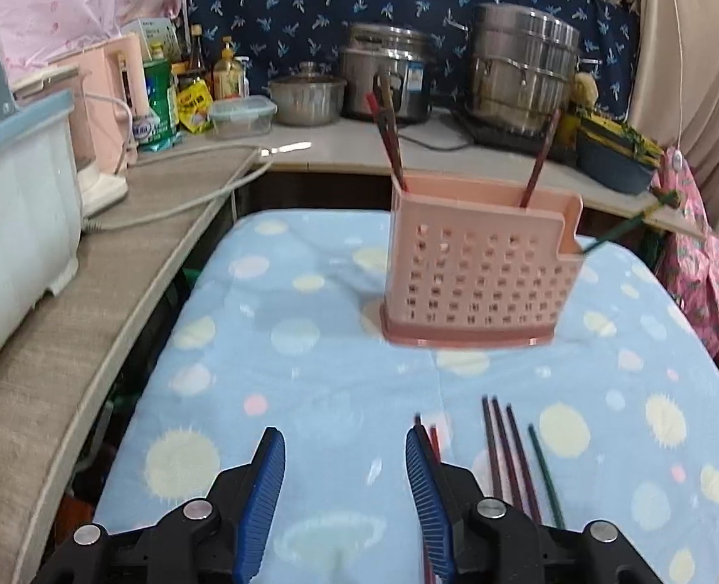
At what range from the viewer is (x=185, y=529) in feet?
0.20

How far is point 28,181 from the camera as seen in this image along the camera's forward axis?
0.696ft

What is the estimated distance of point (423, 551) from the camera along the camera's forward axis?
0.21m

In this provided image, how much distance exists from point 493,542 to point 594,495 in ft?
0.85

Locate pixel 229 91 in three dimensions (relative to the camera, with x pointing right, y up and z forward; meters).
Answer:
(-0.340, 0.551, 0.904)

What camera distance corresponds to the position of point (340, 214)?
56.9cm

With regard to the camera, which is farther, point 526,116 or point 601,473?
point 526,116

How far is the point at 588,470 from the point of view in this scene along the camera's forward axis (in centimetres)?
25.3

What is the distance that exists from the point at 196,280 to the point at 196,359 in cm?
13.9

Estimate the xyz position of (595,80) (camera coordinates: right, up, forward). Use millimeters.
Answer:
(749, 695, 923)

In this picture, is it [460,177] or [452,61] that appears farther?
[452,61]

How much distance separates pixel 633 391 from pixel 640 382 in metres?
0.02

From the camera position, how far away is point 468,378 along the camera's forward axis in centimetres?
32.9

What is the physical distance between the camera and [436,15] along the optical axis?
36.49 inches

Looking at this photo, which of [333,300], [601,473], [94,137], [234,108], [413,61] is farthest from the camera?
[413,61]

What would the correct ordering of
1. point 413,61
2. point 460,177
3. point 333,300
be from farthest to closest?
point 413,61 → point 333,300 → point 460,177

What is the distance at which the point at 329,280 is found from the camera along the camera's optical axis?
0.43 metres

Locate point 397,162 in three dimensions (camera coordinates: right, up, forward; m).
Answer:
(0.031, 0.106, 0.302)

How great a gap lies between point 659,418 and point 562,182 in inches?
22.63

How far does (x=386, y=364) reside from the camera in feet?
1.11

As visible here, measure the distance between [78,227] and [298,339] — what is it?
24.9 centimetres

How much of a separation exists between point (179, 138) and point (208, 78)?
234 millimetres

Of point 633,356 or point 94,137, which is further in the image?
point 94,137
